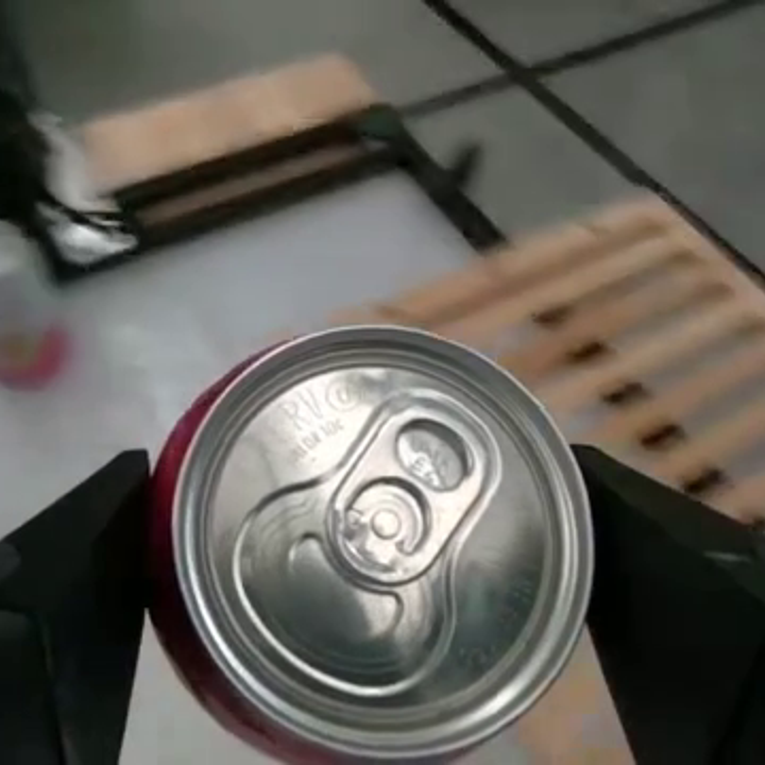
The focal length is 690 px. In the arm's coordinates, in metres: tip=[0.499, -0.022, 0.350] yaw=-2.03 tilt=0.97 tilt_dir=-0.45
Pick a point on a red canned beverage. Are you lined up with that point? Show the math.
Red canned beverage: pixel (370, 530)
Where the gripper would land if lowered straight down: (359, 499)
Offset right in the picture ≈ 0.000 m
Offset up in the picture ≈ -0.011 m
Picture right, in the arm's axes = (cos(yaw), sin(yaw)) = (cos(-2.03), sin(-2.03)) = (-0.443, -0.896)
Picture up, in the arm's axes = (-sin(yaw), cos(yaw)) = (0.896, -0.443)
Move = offset right × picture right + offset up × picture up = 0.000 × (-0.443, -0.896) + (-0.011) × (0.896, -0.443) = (-0.010, 0.005) m
Goal = tip + move = (0.499, -0.022) + (-0.010, 0.005) = (0.489, -0.017) m
Length of the move = √((-0.010)² + 0.005²) = 0.011 m
Lined up (within 0.02 m)? 0.011 < 0.02, so yes
